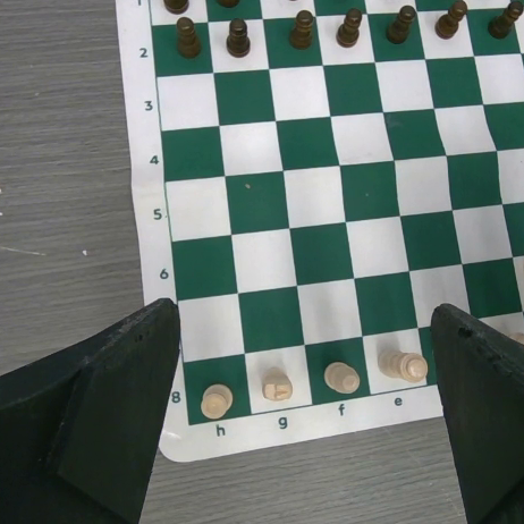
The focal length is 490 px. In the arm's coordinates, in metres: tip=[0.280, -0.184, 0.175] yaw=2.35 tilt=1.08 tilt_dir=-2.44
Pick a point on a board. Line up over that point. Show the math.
Board: at (360, 177)
Going straight down, the gripper lands at: (269, 335)
Error right in the picture ≈ 0.057 m
Error up in the picture ≈ 0.103 m
Picture right, in the arm's axes = (cos(yaw), sin(yaw)) = (cos(2.35), sin(2.35)) = (-0.703, 0.711)
Picture up, in the arm's axes = (-sin(yaw), cos(yaw)) = (-0.711, -0.703)
Move = error right × picture right + error up × picture up = 0.057 × (-0.703, 0.711) + 0.103 × (-0.711, -0.703) = (-0.113, -0.032) m
Goal = tip + move = (0.280, -0.184) + (-0.113, -0.032) = (0.167, -0.216) m
Distance to move = √((-0.113)² + (-0.032)²) = 0.117 m
Lined up before the move (within 0.02 m)? 0.117 ≥ 0.02, so no
